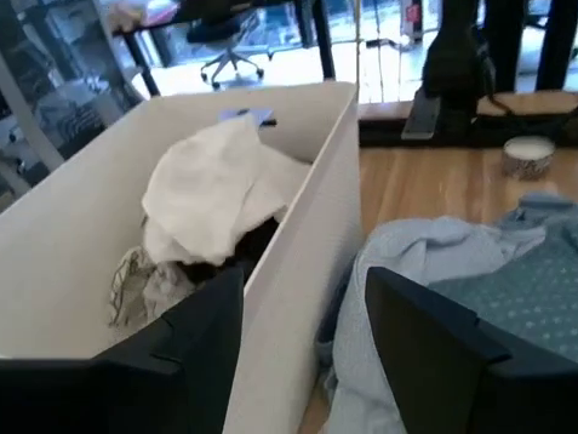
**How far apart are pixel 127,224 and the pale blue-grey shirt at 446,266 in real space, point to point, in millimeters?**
384 millimeters

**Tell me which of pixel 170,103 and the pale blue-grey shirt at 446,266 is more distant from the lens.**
Pixel 170,103

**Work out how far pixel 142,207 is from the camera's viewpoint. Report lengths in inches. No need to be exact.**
21 inches

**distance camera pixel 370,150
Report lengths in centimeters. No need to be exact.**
75 centimeters

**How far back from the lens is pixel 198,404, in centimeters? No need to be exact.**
6 centimeters

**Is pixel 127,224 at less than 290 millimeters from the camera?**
No

